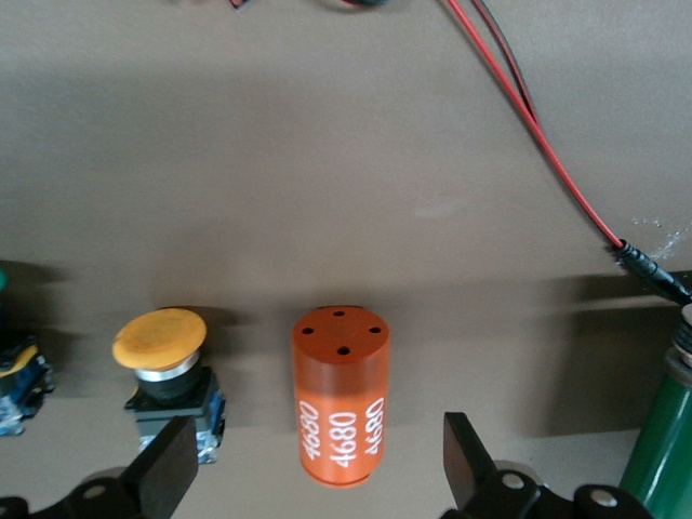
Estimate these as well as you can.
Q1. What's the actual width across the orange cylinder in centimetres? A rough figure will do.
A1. 4 cm.

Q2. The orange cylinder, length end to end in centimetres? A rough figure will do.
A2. 9 cm.

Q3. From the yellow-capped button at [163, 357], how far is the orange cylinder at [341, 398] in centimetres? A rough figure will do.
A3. 8 cm.

